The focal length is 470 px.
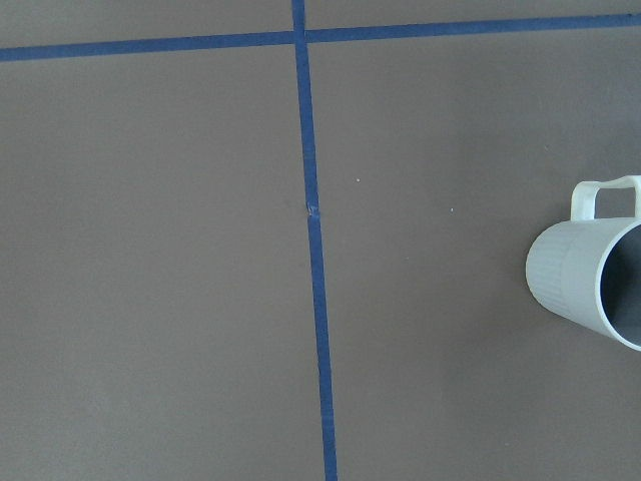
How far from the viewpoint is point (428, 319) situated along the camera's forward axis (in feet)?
1.23

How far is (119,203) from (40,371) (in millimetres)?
146

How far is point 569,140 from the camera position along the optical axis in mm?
371

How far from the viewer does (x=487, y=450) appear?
0.38 metres

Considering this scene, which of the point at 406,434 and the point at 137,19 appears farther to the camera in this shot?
the point at 406,434

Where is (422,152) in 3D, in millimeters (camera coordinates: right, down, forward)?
(80, -71, 367)

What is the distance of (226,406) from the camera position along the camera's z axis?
0.37 metres

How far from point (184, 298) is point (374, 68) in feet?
0.76

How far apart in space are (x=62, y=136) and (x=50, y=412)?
0.21 meters

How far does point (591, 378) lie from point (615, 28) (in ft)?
0.93

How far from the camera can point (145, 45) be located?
1.157 feet

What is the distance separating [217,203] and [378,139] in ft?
0.44

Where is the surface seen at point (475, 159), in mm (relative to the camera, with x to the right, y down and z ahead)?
(122, -66, 369)

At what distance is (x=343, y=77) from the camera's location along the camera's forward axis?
36.1cm

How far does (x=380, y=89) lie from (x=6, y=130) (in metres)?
0.29

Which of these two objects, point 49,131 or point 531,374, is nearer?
point 49,131

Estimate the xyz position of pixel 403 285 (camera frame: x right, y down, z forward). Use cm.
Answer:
(6.6, 3.3, 37.2)

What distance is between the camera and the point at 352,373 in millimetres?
374

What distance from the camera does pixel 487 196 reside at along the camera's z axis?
0.37m

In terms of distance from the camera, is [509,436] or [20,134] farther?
[509,436]

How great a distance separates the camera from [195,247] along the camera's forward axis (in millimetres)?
363
